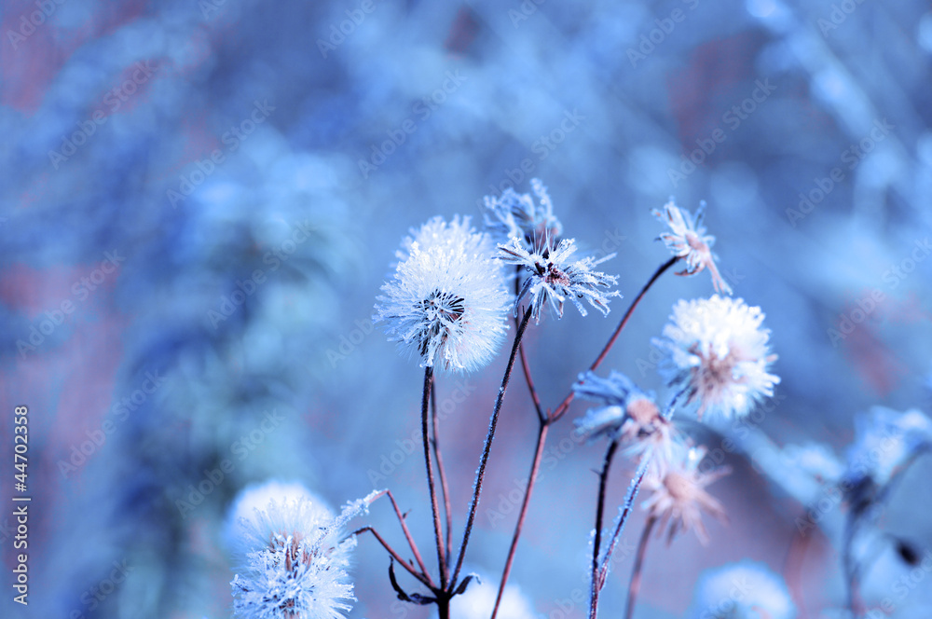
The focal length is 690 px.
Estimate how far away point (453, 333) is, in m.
0.101
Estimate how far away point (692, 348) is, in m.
0.102
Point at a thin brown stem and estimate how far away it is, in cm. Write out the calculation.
Pixel: (488, 448)
Edges: (452, 588), (525, 311)
Span in the image = sqrt((525 - 452)**2 + (588 - 311)**2) = 286 px
True span ~ 4.1 cm
Depth = focal length * true span / span in the image = 690 * 4.1 / 286 = 9.9 cm
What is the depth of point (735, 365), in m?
0.099
